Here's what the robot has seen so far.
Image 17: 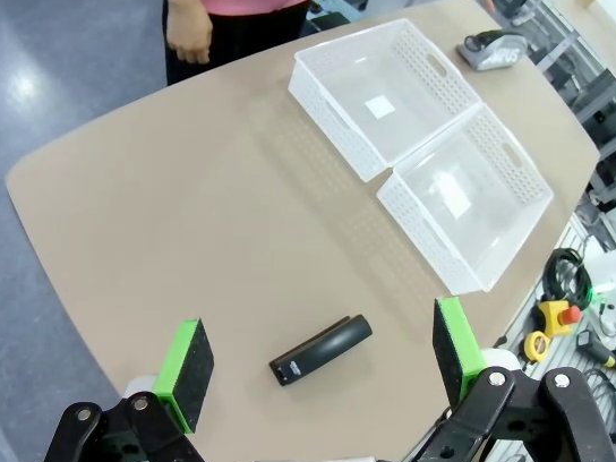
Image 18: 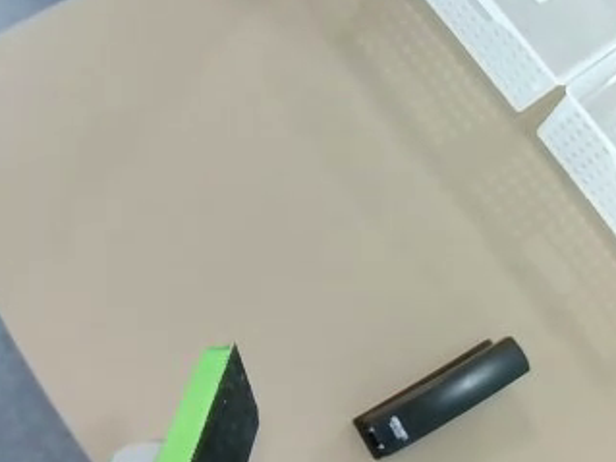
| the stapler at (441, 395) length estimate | 0.12 meters |
